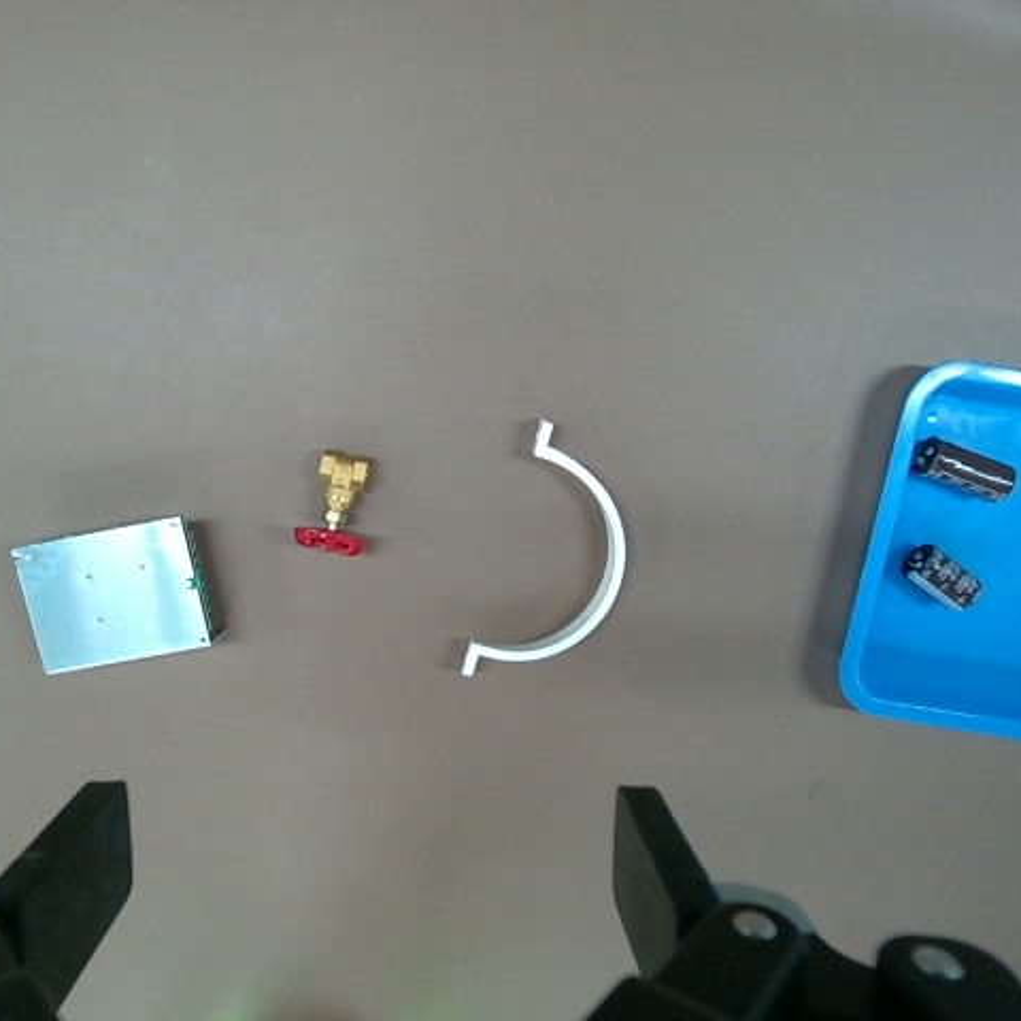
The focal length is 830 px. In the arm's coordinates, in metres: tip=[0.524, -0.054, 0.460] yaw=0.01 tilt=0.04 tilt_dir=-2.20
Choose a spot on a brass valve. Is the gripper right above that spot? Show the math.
Brass valve: pixel (335, 503)
Spot straight below the gripper: (424, 530)
Offset right in the image ≈ -0.064 m
Offset up in the image ≈ 0.025 m
Image right, in the arm's axes = (cos(yaw), sin(yaw)) = (cos(0.01), sin(0.01)) = (1.000, 0.010)
Image up, in the arm's axes = (-sin(yaw), cos(yaw)) = (-0.010, 1.000)
Move = offset right × image right + offset up × image up = -0.064 × (1.000, 0.010) + 0.025 × (-0.010, 1.000) = (-0.064, 0.024) m
New position = tip + move = (0.524, -0.054) + (-0.064, 0.024) = (0.460, -0.030) m
Length of the move = √((-0.064)² + 0.024²) = 0.068 m
Lined up (within 0.02 m)? 0.068 ≥ 0.02, so no
